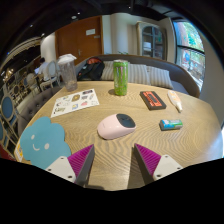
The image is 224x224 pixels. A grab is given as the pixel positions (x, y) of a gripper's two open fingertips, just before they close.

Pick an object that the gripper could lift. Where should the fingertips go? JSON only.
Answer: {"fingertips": [[160, 119], [164, 133]]}

